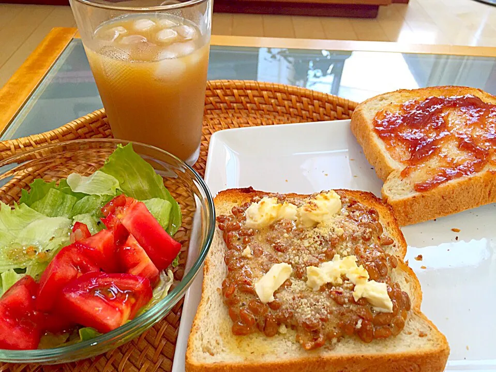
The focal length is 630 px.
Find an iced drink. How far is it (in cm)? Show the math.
Pixel: (152, 80)
Opposite edges: (126, 16), (190, 163)
Size in the image = sqrt((190 - 126)^2 + (163 - 16)^2) = 160 px
Physical size ≈ 10.1 cm
Distance from the camera = focal length * physical size / size in the image = 630 * 10.1 / 160 = 39.8 cm
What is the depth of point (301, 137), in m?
0.473
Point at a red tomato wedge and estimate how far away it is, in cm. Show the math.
Pixel: (104, 299)
Opposite edges: (58, 306), (151, 292)
Size in the image = sqrt((151 - 58)^2 + (306 - 292)^2) = 94 px
Physical size ≈ 4.7 cm
Distance from the camera = focal length * physical size / size in the image = 630 * 4.7 / 94 = 31.5 cm
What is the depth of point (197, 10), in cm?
39.1
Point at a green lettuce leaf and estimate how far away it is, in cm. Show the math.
Pixel: (141, 180)
Opposite edges: (113, 152), (180, 225)
Size in the image = sqrt((180 - 113)^2 + (225 - 152)^2) = 99 px
Physical size ≈ 6.1 cm
Distance from the camera = focal length * physical size / size in the image = 630 * 6.1 / 99 = 38.8 cm
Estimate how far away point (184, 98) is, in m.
0.413
